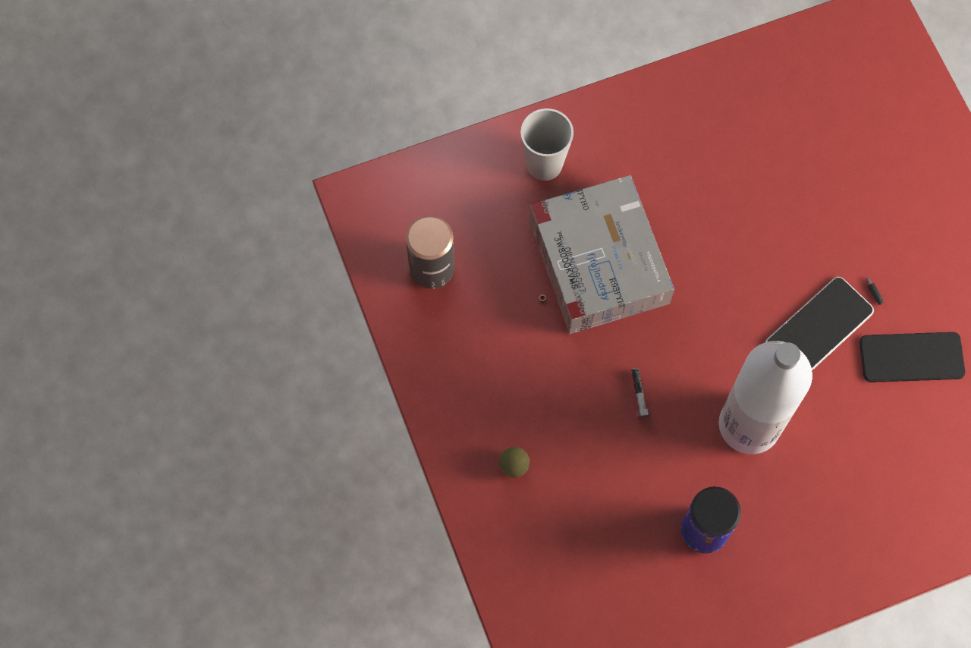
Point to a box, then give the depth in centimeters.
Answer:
(600, 254), 233.9 centimeters

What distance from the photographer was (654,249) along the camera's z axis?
2342mm

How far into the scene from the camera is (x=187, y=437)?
3.240 metres

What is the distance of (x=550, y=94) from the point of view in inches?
137.51

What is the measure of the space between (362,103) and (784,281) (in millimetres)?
1359

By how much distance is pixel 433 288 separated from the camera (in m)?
2.383

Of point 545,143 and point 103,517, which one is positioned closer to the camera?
point 545,143

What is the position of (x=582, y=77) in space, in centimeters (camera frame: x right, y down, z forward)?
(20.6, -52.7, 350.7)

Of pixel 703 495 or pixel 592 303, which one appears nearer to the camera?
pixel 703 495

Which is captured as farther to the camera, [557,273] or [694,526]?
[557,273]

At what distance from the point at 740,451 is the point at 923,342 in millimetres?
313

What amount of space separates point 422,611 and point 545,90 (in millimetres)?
1133

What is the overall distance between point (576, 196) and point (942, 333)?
0.561 meters

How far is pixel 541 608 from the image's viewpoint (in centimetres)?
223.2

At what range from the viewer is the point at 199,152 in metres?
3.447

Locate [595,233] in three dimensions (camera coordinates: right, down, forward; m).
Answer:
(0.157, -0.130, 2.350)

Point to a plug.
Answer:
(875, 291)

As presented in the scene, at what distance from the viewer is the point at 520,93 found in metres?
3.493

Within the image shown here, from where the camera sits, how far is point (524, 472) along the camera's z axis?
2.269m
